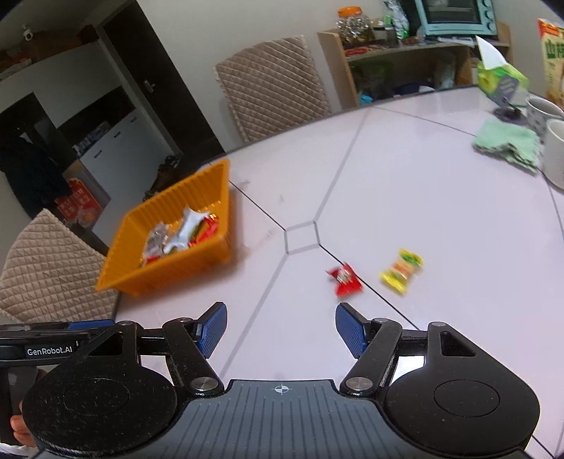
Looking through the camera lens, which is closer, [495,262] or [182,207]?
[495,262]

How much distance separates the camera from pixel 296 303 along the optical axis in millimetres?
302

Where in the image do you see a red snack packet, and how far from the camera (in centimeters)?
(343, 278), 27.7 centimeters

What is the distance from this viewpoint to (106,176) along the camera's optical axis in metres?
1.98

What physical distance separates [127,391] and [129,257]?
49.6 centimetres

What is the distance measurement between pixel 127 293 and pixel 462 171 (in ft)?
1.97

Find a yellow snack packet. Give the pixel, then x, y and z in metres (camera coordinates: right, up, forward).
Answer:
[402, 270], at (0.128, -0.028, 0.260)

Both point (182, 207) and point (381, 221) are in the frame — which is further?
point (182, 207)

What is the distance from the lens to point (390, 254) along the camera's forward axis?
0.966 feet

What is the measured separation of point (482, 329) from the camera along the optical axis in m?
0.20

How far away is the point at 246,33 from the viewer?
99.8 centimetres

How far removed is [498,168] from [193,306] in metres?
0.52

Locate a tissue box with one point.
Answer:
(500, 81)

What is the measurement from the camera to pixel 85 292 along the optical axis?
30.58 inches

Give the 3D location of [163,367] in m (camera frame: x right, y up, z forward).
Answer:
(-0.161, -0.166, 0.302)

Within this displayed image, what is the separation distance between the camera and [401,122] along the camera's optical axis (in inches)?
18.42

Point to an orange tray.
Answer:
(123, 261)

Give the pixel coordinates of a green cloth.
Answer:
(508,144)

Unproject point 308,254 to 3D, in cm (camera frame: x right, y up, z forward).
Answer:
(3.4, -1.4, 34.2)

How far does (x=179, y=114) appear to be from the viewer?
2.74 meters

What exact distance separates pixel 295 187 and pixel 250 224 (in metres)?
0.10

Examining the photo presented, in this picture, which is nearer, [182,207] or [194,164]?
[182,207]
